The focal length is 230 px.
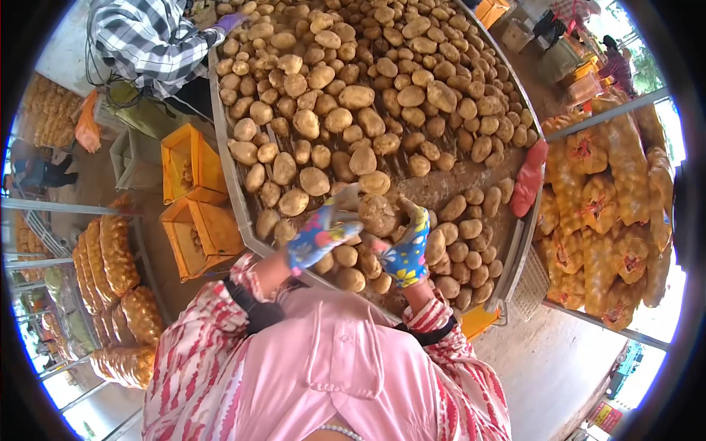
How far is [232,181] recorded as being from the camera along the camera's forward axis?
48.8cm

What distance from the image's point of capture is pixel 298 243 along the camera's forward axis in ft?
1.07

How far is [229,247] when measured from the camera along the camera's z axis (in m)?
0.98

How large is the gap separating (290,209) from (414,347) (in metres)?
0.38

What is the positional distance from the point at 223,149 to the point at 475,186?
2.248 ft

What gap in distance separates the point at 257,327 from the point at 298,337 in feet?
0.35

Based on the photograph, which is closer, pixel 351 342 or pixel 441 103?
pixel 351 342

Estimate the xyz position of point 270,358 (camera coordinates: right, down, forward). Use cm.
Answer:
(-8.6, 16.1, 20.8)

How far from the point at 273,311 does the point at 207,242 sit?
58.0cm

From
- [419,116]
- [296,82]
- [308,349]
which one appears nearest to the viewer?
[308,349]

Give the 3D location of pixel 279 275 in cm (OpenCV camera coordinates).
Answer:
(-10.0, 8.9, 32.2)

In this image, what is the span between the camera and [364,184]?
50.6 centimetres

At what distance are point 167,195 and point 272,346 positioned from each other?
83.7 centimetres

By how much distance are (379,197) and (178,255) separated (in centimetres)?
88.0

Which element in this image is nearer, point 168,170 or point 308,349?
point 308,349

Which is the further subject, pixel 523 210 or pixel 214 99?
pixel 523 210

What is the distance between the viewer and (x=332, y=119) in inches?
19.94

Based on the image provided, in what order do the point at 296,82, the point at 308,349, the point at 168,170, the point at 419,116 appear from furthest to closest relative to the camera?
1. the point at 168,170
2. the point at 419,116
3. the point at 296,82
4. the point at 308,349

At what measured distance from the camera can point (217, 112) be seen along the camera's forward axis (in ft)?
1.59

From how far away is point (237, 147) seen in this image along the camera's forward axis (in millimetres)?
485

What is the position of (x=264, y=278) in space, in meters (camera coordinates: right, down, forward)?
(-0.123, 0.094, 0.314)

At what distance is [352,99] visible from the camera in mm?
501

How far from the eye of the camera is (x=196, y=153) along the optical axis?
0.72m
